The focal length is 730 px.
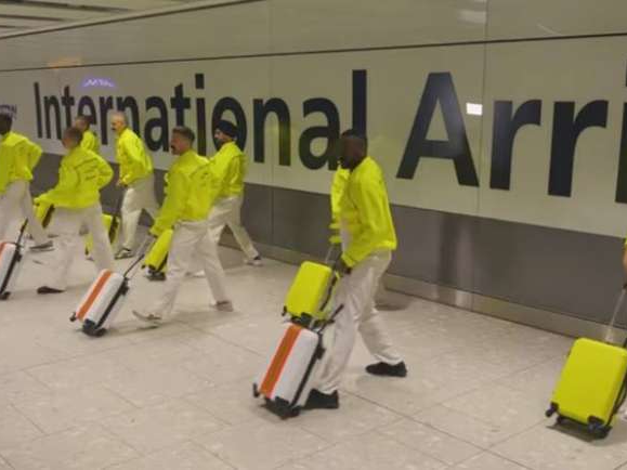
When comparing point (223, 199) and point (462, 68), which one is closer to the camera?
point (462, 68)

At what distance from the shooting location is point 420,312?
712 cm

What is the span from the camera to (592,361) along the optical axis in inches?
170

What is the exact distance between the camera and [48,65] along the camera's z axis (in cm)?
1413

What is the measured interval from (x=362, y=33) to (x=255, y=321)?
10.8 feet

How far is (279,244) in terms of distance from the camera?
31.1 feet

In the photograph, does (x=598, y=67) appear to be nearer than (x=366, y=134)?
Yes

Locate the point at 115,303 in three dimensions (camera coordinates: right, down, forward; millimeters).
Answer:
(-1702, 591, 6302)

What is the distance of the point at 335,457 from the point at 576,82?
3752 mm

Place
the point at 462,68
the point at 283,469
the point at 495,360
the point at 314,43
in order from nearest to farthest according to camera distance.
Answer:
the point at 283,469, the point at 495,360, the point at 462,68, the point at 314,43

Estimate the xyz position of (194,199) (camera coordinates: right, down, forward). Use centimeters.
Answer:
(-105, -31, 642)

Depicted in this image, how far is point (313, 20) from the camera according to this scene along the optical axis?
8333 mm

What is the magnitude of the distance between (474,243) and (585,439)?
9.57ft

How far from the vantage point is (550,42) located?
6116 millimetres

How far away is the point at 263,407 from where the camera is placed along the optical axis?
481cm

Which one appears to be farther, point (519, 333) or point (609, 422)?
point (519, 333)

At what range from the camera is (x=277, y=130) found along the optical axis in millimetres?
9162

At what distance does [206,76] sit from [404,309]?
4.75 metres

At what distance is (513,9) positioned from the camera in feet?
20.8

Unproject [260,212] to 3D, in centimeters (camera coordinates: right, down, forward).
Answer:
(-71, -30, 972)

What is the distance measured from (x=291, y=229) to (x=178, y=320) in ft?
9.04

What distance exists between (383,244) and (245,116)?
524cm

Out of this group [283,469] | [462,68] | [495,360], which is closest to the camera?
[283,469]
